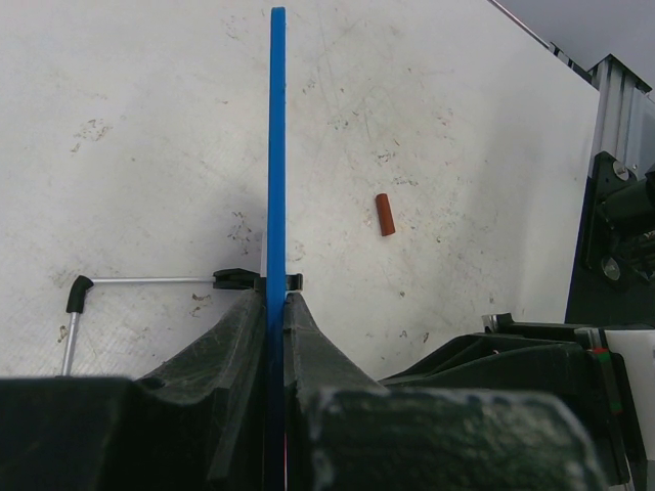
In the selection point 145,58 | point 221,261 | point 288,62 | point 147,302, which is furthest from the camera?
point 288,62

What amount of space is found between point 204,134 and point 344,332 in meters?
0.209

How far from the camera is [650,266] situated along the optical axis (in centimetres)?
59.7

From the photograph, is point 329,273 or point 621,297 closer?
point 329,273

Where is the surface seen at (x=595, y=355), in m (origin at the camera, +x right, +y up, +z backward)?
(0.124, -0.051, -0.215)

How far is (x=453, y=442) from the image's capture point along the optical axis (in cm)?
3.2

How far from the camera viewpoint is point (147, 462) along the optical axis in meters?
0.038

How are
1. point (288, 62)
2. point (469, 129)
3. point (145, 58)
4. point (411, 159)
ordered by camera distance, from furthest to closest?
point (469, 129)
point (411, 159)
point (288, 62)
point (145, 58)

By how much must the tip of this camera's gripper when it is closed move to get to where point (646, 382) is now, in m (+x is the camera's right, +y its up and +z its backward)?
(0.158, -0.042, -0.057)

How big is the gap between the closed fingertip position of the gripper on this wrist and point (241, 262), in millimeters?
215

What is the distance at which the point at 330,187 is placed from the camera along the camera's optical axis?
419mm

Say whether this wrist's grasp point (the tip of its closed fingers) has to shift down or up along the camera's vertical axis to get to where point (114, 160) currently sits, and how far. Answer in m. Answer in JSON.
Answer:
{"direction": "up", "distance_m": 0.086}

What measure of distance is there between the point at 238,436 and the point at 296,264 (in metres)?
0.311

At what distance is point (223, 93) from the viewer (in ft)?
1.313

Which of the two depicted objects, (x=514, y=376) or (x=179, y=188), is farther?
(x=179, y=188)

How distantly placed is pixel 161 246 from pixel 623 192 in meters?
0.534

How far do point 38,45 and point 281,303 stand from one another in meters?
0.350

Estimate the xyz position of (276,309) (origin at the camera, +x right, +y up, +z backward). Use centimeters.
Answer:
(-1.5, -1.9, -12.9)

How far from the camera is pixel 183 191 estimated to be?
1.159ft

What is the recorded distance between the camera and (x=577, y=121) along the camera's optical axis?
2.117 ft

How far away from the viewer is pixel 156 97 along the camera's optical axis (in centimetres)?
36.8

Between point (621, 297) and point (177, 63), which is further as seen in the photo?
point (621, 297)

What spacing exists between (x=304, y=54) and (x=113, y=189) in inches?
9.71

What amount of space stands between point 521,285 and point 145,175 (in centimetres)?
39.4

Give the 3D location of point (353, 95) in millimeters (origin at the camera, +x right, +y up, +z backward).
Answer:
(26, 157, -471)

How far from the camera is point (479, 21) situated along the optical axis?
618 mm

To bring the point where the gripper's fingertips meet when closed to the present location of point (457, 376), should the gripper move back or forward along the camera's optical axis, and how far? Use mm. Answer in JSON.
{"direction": "forward", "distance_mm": 107}
